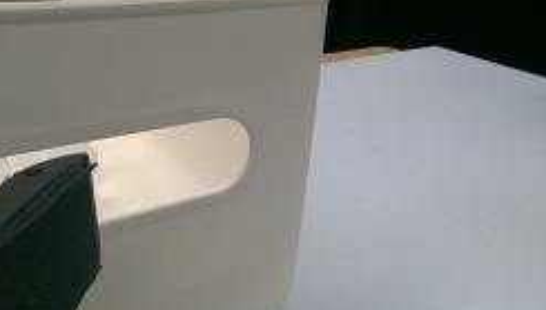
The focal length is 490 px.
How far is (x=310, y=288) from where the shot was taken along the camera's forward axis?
0.246 m

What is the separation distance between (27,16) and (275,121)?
0.082 metres

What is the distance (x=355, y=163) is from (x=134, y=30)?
0.894 feet

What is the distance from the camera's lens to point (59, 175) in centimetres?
8.1

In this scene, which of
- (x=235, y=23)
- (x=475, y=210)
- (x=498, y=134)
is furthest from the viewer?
(x=498, y=134)

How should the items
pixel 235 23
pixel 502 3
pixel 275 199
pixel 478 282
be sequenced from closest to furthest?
pixel 235 23, pixel 275 199, pixel 478 282, pixel 502 3

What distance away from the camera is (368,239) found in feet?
0.938

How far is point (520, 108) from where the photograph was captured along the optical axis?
1.654 feet

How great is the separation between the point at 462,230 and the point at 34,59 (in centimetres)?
26.3

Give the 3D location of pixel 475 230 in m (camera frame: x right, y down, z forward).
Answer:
(0.125, 0.047, 0.299)

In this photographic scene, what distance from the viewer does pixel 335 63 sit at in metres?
0.625

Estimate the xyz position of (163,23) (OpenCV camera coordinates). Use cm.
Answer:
(-2.9, -3.4, 12.6)

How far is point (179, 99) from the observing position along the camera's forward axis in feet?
0.453

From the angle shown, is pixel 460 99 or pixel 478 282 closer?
pixel 478 282

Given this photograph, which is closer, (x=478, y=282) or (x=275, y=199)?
(x=275, y=199)

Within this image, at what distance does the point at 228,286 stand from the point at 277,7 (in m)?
0.105

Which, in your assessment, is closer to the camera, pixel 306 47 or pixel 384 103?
pixel 306 47

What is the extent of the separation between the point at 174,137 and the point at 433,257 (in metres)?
0.184

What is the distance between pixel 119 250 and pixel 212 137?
0.484 feet

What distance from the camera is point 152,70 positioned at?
130 millimetres

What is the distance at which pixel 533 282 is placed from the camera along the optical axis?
10.20 inches

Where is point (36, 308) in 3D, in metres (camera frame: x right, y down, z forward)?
(-0.034, 0.022, 0.070)

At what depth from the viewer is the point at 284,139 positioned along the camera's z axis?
0.561ft
